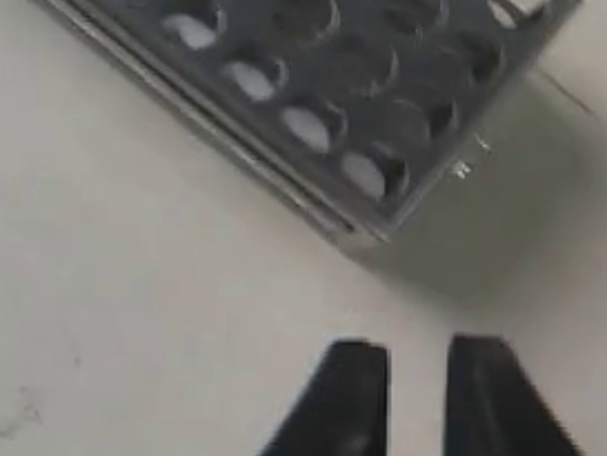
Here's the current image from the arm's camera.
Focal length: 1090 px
Estimate how far from the lens point (485,421) is. Answer in a sentence.
The estimated depth of point (485,421) from the camera is 97mm.
How much distance separates the camera from point (10,256)? Answer in a sentence.
From the viewpoint of this photo, point (10,256) is 415mm away.
Given point (596,121) and point (396,36), return the one closer to the camera. Answer in a sentence.
Depth-wise, of point (596,121) and point (396,36), the nearer is point (396,36).
How far is point (396,36) from point (18,294)? Answer in a sentence.
The vector from point (396,36) to point (18,294) has a length of 168mm.
Range to point (294,268)? Answer in a sentence.
From the viewpoint of this photo, point (294,268) is 428mm away.
dist point (485,421) to point (481,167)? Answer in a sentence.
A string stretched from point (485,421) to point (481,167) would measure 353mm.
Let me know the depth of point (18,294). Answer in a sentence.
From the lens, point (18,294) is about 414mm away.
